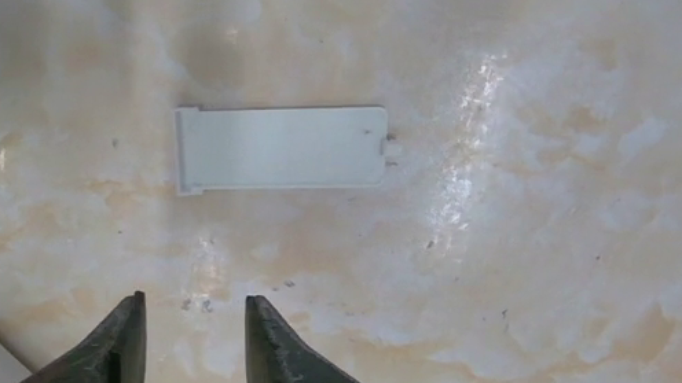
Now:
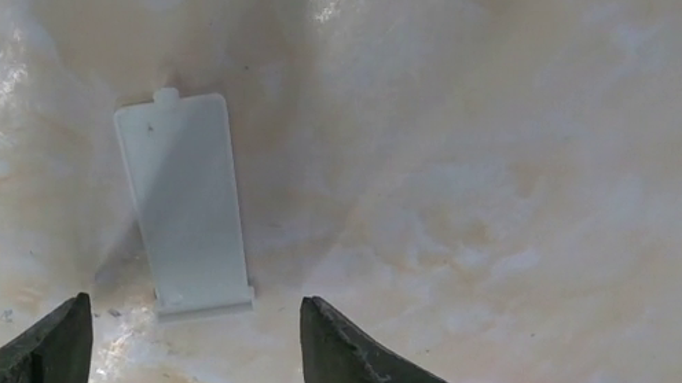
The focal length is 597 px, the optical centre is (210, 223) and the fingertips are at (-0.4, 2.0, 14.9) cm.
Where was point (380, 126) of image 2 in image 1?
[444, 50]
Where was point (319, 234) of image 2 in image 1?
[433, 161]
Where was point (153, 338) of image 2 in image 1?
[328, 302]
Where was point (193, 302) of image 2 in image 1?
[350, 257]
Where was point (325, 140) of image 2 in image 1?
[406, 77]
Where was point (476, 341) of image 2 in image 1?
[646, 234]
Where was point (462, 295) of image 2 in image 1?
[603, 186]
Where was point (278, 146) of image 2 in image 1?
[368, 93]
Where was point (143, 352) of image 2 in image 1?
[324, 318]
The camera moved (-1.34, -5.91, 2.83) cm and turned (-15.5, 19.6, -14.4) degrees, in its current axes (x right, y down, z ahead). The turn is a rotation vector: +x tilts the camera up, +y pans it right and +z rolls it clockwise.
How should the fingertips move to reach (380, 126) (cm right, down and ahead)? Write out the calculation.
Same point in image 1: (444, 50)
Lens distortion: small
Without the rotation = (444, 50) rotated by (15.5, -19.6, 14.4) degrees = (298, -77)
Shift in y = -77 − 126 = -203 px
Pixels from centre = -77 − 223 = -300 px
Depth = (focal length × move down − pixels from centre × move ahead) / shift = (597 × (-5.91) − (-300) × 2.83) / (-203) = (-3528.27 − (-849)) / (-203) = -2679.27 / (-203) = 13.2 cm
Right of the camera = (x − centre x) × depth / focal length = (380 − 210) × 13.2 / 597 = 3.8 cm
Down from the camera = (y − centre y) × depth / focal length = (126 − 223) × 13.2 / 597 = -2.1 cm
Offset = (right, down, depth) − fingertips = (3.8, -2.1, 13.2) − (-0.4, 2.0, 14.9) = (4.2, -4.1, -1.7) cm
Between the fingers? no
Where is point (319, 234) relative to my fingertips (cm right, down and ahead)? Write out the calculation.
Same point in image 1: (433, 161)
Lens distortion: small
Without the rotation = (433, 161) rotated by (15.5, -19.6, 14.4) degrees = (254, 33)
Shift in y = 33 − 234 = -201 px
Pixels from centre = 33 − 223 = -190 px
Depth = (focal length × move down − pixels from centre × move ahead) / shift = (597 × (-5.91) − (-190) × 2.83) / (-201) = (-3528.27 − (-537.7)) / (-201) = -2990.57 / (-201) = 14.9 cm
Right of the camera = (x − centre x) × depth / focal length = (319 − 210) × 14.9 / 597 = 2.7 cm
Down from the camera = (y − centre y) × depth / focal length = (234 − 223) × 14.9 / 597 = 0.3 cm
Offset = (right, down, depth) − fingertips = (2.7, 0.3, 14.9) − (-0.4, 2.0, 14.9) = (3.1, -1.7, 0.0) cm
Between the fingers? maybe
